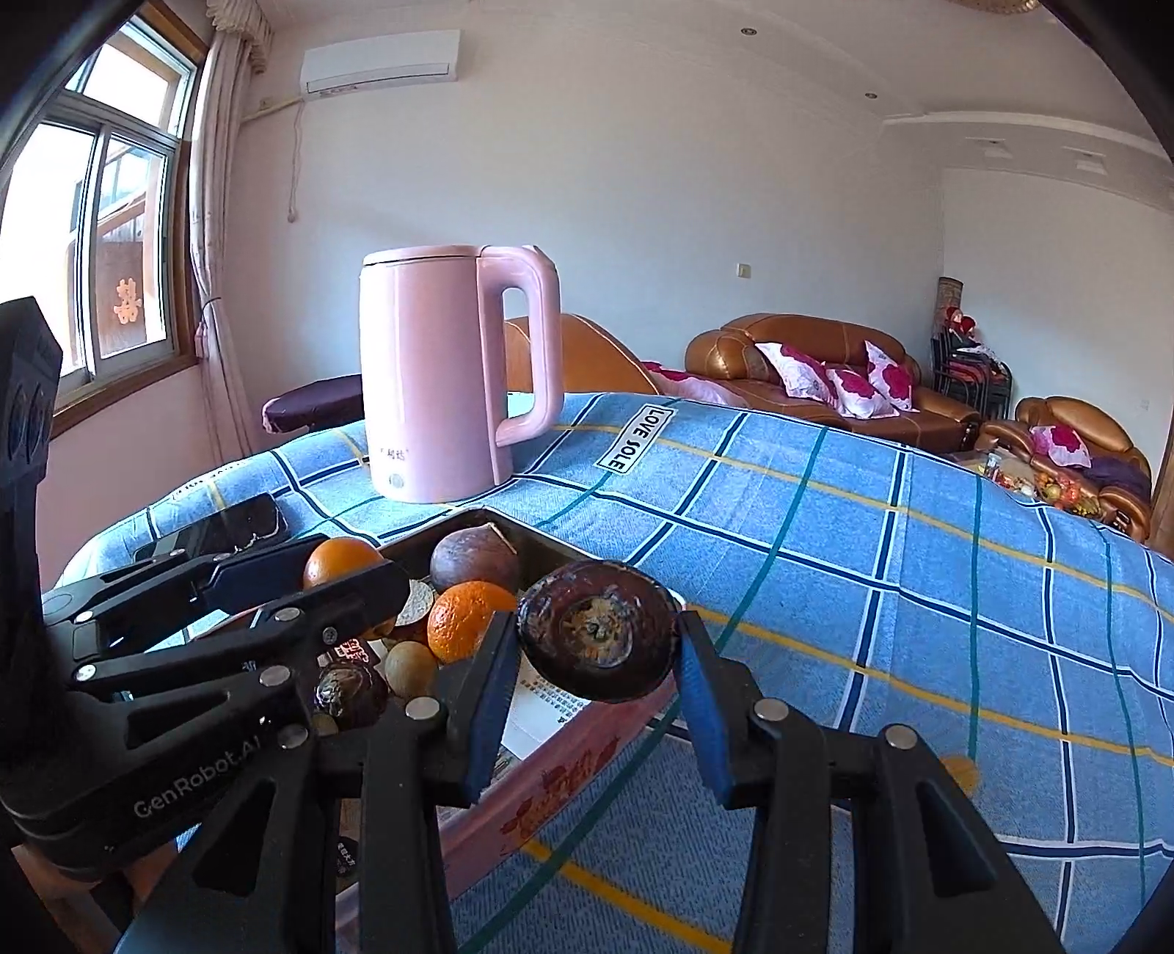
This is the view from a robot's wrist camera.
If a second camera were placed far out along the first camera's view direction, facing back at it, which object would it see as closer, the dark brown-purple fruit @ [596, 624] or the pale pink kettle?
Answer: the pale pink kettle
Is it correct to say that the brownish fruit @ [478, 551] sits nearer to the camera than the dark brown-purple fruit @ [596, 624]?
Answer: no
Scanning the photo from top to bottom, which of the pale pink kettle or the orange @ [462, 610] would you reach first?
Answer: the pale pink kettle
